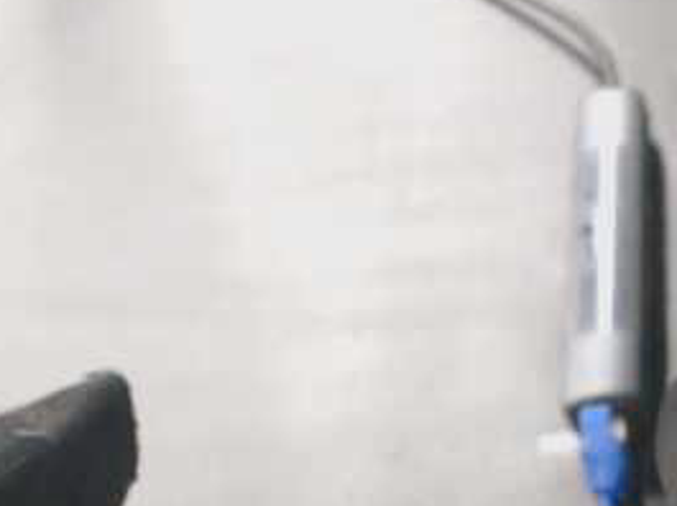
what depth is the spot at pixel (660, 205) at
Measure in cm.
Approximately 51.1 centimetres
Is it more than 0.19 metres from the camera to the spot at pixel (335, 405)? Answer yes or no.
Yes
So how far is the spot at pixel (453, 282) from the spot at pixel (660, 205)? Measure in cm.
Approximately 6.8 centimetres
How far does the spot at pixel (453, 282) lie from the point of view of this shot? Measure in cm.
Approximately 50.8 centimetres
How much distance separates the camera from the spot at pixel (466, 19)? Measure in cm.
Approximately 60.0 centimetres
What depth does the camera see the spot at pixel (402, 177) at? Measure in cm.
Approximately 54.7 centimetres
